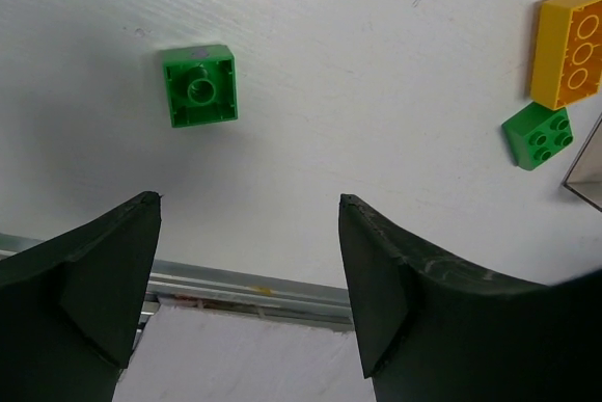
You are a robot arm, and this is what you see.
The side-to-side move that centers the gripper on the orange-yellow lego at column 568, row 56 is eighteen centimetres to the right.
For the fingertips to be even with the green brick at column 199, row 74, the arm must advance six centimetres.
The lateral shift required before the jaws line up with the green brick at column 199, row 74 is two centimetres to the left.
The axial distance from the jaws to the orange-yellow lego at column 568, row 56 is eleven centimetres.
